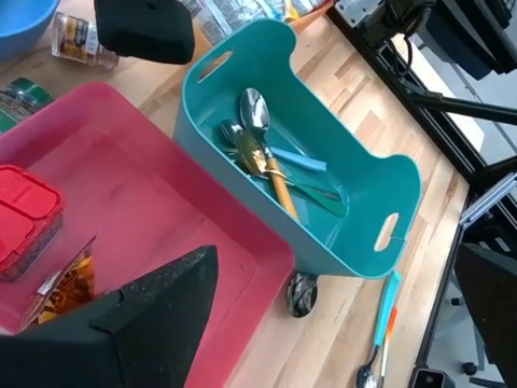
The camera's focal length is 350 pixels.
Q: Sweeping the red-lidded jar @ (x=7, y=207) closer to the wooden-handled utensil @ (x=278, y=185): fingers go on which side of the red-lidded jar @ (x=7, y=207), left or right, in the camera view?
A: left
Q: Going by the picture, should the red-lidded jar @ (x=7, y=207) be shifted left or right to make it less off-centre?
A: right
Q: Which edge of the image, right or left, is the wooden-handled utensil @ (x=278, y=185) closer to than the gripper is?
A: left
